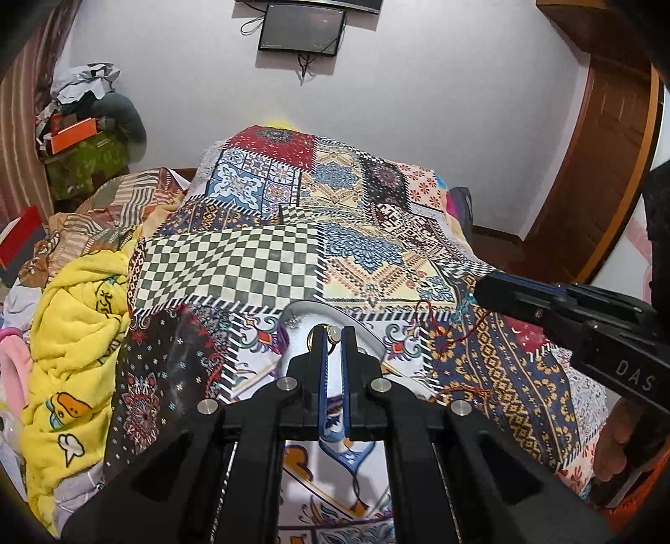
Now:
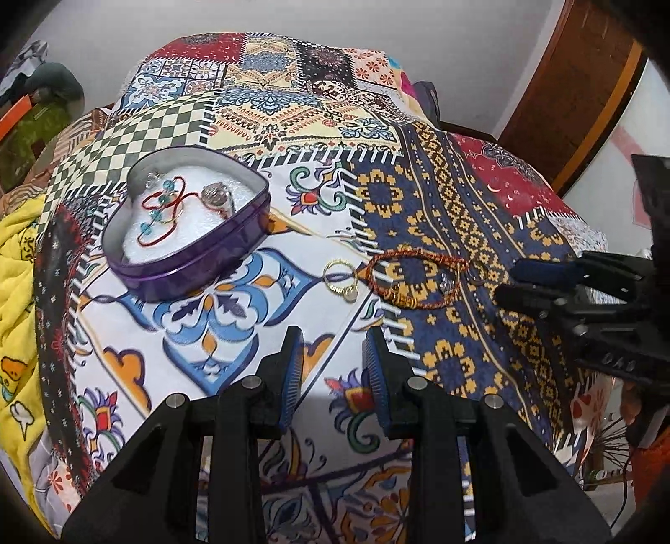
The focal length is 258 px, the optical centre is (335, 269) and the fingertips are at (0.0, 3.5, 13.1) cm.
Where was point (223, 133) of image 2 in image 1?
[335, 283]
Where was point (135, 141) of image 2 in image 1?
[258, 268]
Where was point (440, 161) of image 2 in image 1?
[481, 313]
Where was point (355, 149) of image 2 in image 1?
[429, 311]
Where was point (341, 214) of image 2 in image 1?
[417, 360]
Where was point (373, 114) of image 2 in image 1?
[436, 268]
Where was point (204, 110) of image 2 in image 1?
[317, 256]
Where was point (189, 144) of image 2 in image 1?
[308, 286]
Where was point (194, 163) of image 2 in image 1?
[320, 312]
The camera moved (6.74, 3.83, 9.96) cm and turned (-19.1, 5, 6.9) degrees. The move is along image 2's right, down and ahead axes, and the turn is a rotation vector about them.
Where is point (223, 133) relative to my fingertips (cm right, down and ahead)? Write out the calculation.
Same point in image 1: (335, 283)
Lens distortion: too large to triangulate
Estimated depth ≈ 18.3 cm
Right of the camera ≈ -9.6 cm
Down from the camera ≈ -11.7 cm
From the fingertips = (right, down, depth) − fingertips = (-9.6, -11.7, 18.3) − (0.0, 3.5, 13.1) = (-9.6, -15.2, 5.2) cm
Between the fingers? no
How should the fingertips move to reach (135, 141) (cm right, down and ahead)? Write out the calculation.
Same point in image 1: (258, 268)
Lens distortion: too large to triangulate
Estimated depth ≈ 15.8 cm
Right of the camera ≈ -18.3 cm
Down from the camera ≈ -11.7 cm
From the fingertips = (right, down, depth) − fingertips = (-18.3, -11.7, 15.8) − (0.0, 3.5, 13.1) = (-18.3, -15.2, 2.7) cm
Between the fingers? no
